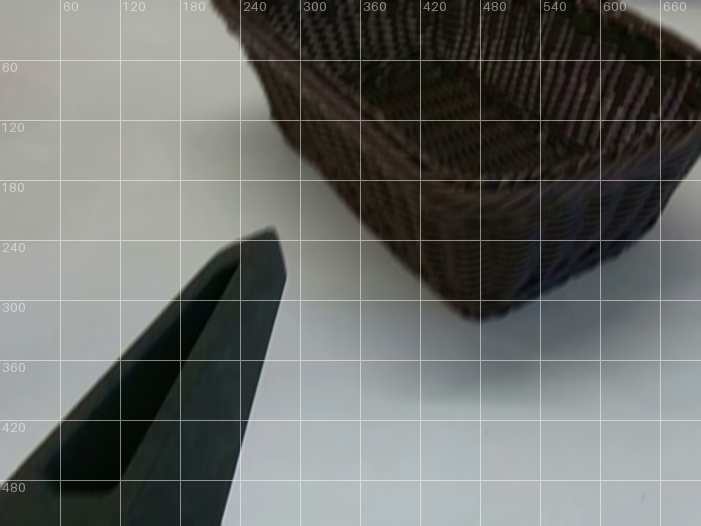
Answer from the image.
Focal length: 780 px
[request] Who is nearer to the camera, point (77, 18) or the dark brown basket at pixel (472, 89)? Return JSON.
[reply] {"estimate": "dark brown basket at pixel (472, 89)"}
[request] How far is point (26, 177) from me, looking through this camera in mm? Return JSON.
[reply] {"estimate_mm": 546}
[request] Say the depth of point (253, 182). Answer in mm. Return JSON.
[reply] {"estimate_mm": 515}
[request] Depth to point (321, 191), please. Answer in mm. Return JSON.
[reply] {"estimate_mm": 500}
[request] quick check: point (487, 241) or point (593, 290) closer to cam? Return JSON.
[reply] {"estimate": "point (487, 241)"}
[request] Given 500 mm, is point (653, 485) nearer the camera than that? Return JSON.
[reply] {"estimate": true}
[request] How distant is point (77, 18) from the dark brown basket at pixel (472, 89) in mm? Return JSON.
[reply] {"estimate_mm": 389}
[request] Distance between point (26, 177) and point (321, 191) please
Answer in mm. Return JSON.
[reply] {"estimate_mm": 191}
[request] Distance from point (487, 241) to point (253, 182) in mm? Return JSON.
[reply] {"estimate_mm": 219}
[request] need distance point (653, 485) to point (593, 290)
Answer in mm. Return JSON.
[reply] {"estimate_mm": 124}
